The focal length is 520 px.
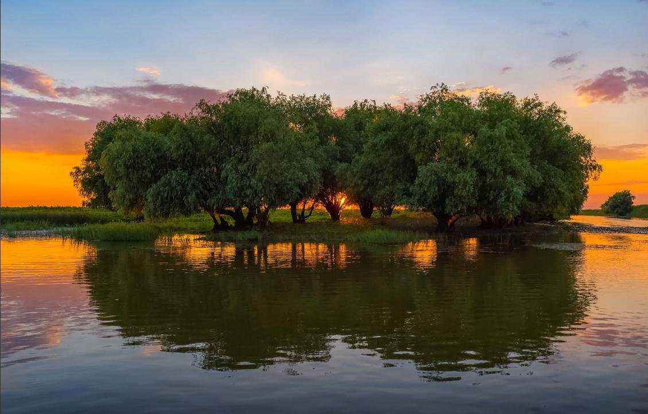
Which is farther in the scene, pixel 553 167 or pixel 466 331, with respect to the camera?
pixel 553 167

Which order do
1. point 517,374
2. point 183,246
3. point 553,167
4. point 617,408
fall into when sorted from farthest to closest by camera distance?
point 553,167
point 183,246
point 517,374
point 617,408

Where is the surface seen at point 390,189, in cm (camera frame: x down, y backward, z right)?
(-195, -5850, 755)

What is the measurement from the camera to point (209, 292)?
21.5 m

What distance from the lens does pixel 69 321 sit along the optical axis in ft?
52.2

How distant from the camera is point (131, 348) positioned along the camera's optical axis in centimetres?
1306

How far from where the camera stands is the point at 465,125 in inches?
2249

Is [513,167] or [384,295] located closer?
[384,295]

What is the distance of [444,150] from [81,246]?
36.2m

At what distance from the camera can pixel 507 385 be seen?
10.5m

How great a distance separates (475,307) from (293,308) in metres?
6.51

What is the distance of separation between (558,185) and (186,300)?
184 ft

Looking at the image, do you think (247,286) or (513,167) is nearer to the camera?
(247,286)

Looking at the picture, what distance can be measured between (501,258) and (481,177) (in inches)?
801

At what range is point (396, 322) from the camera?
52.7ft

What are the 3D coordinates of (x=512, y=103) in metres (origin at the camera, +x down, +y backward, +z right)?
(-14.01, -70.00, 25.53)

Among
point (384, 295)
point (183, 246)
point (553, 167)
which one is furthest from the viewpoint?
point (553, 167)

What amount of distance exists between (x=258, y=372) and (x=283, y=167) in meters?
42.8

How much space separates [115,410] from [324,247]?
35090 millimetres

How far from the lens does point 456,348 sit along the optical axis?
43.4 ft

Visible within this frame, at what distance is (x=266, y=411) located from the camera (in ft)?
30.4

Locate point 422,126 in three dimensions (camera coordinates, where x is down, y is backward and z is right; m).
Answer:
(-9.14, -58.28, 11.08)

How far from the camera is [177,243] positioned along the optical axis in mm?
47406
